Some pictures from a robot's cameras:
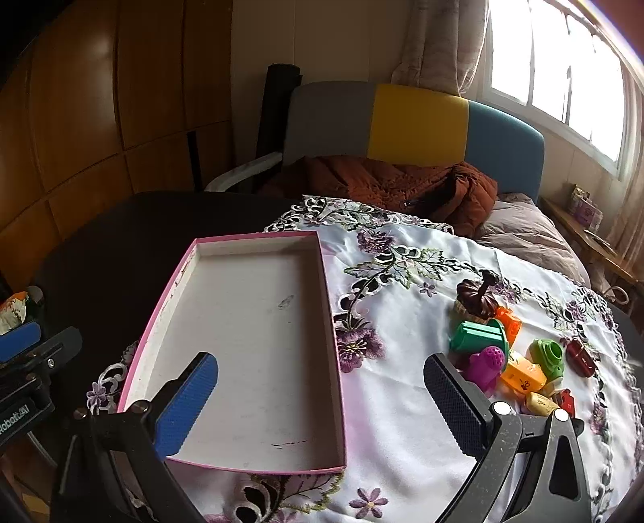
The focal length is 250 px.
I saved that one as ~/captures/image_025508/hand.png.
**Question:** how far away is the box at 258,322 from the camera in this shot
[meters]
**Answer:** 0.254 m.

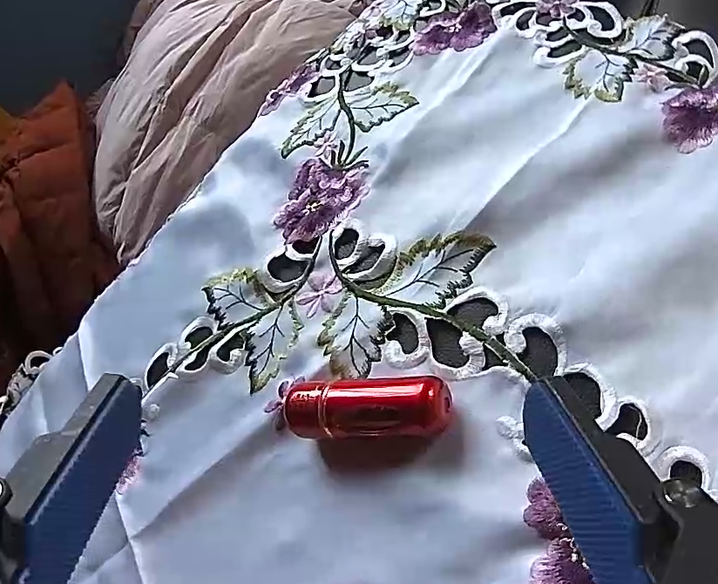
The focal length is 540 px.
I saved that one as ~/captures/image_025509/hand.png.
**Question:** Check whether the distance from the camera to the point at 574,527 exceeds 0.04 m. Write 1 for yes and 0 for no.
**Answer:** 1

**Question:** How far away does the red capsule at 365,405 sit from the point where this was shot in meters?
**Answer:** 0.207 m.

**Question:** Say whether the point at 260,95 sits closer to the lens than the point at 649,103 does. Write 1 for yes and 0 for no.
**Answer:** 0

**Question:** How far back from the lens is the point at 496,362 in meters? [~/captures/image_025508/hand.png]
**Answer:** 0.180 m.

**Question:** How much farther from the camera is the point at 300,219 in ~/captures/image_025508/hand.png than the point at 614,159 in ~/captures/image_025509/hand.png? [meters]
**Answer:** 0.218 m.

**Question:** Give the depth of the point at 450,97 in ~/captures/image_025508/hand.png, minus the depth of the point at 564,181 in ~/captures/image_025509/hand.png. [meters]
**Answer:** 0.434 m.

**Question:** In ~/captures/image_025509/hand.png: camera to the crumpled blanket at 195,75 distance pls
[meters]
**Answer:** 0.472 m.

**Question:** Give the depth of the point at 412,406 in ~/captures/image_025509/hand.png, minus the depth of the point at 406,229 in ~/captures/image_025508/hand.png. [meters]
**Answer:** -0.226 m.

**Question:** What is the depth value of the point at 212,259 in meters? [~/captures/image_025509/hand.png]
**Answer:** 0.338 m.

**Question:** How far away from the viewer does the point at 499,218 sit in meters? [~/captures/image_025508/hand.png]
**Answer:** 0.555 m.

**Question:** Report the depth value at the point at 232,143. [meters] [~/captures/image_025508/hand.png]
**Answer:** 1.268 m.

